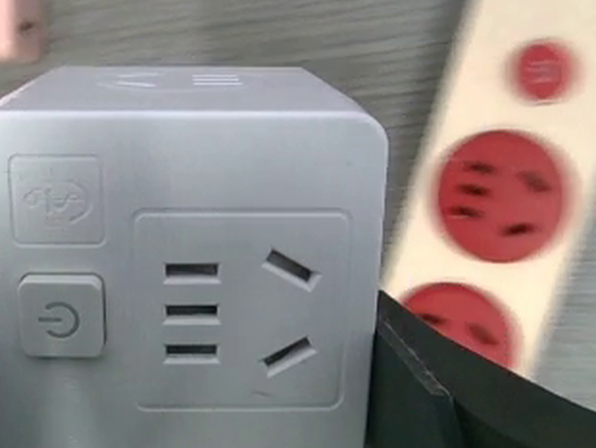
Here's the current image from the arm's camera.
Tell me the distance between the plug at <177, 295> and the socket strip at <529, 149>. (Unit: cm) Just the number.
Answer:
13.2
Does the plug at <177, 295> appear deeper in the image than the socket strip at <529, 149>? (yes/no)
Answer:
no
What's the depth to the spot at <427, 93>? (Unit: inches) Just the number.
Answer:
9.5
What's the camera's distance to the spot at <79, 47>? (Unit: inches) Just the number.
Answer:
10.2
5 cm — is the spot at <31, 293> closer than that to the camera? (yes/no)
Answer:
no
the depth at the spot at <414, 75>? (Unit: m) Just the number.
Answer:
0.242
